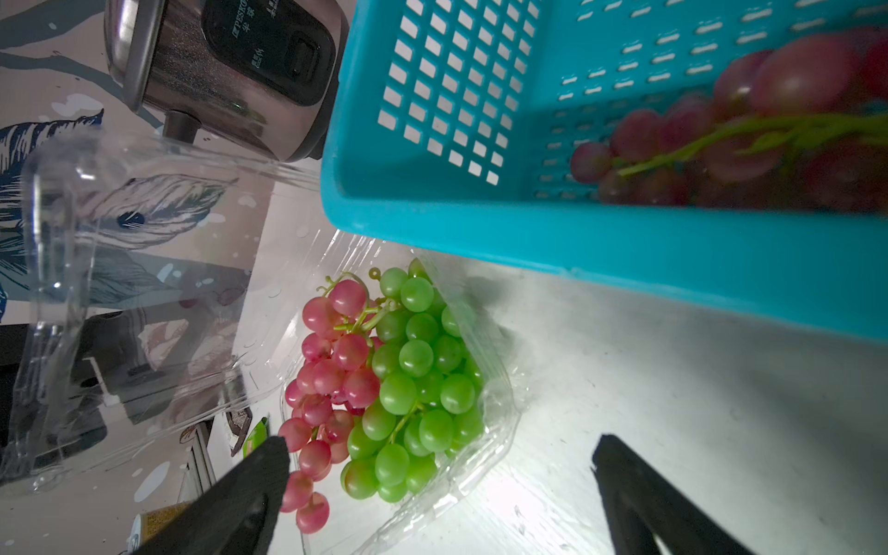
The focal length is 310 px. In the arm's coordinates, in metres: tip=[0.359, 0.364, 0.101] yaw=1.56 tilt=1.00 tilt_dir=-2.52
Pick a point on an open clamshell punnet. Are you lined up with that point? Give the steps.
Open clamshell punnet: pixel (504, 408)
Going straight down, the gripper lands at: (558, 422)
Error right in the picture ≈ -0.029 m
Error up in the picture ≈ 0.005 m
Picture right, in the arm's axes = (cos(yaw), sin(yaw)) = (cos(1.56), sin(1.56)) = (0.011, 1.000)
Picture up, in the arm's axes = (-sin(yaw), cos(yaw)) = (-1.000, 0.011)
Move = error right × picture right + error up × picture up = -0.029 × (0.011, 1.000) + 0.005 × (-1.000, 0.011) = (-0.005, -0.029) m
Goal = tip + move = (0.359, 0.364) + (-0.005, -0.029) = (0.354, 0.335) m
Length of the move = √((-0.005)² + (-0.029)²) = 0.029 m
Lined up (within 0.02 m)? 0.029 ≥ 0.02, so no
